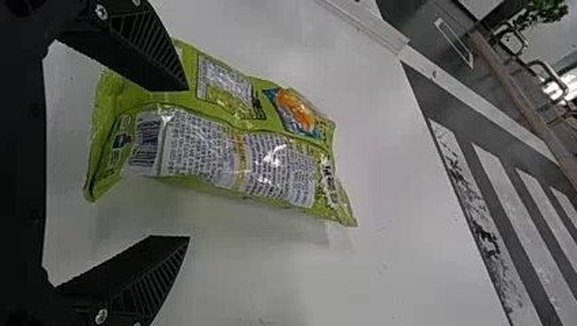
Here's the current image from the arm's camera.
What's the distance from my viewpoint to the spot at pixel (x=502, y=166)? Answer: 326.4 cm
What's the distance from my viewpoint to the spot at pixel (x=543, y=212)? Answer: 320.3 cm
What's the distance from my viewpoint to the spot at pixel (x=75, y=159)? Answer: 20.9 cm
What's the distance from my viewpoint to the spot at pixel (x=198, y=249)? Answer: 22.3 cm
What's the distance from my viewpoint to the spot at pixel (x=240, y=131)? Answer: 24.0 cm
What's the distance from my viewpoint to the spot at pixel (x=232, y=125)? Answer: 23.7 cm
